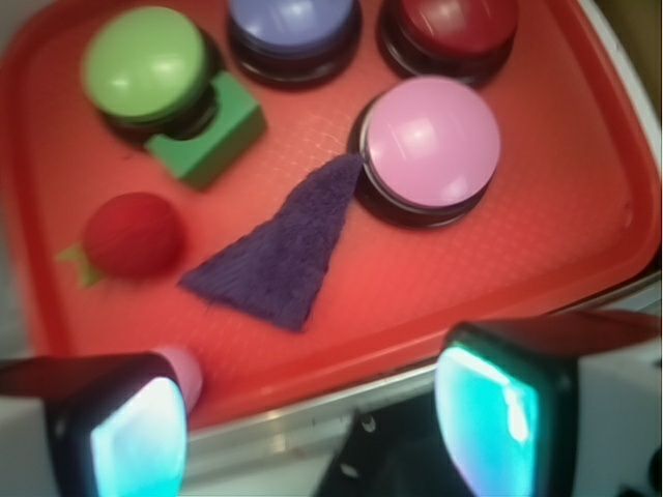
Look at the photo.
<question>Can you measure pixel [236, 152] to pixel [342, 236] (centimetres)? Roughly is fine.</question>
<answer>around 8 centimetres</answer>
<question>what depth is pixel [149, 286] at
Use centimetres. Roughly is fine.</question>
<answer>around 20 centimetres</answer>
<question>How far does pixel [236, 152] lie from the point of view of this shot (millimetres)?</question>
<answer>around 203 millimetres</answer>
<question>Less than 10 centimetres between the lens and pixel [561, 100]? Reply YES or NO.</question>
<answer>NO</answer>
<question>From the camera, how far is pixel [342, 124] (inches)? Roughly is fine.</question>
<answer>around 8 inches</answer>
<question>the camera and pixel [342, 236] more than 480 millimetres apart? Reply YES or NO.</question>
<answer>NO</answer>
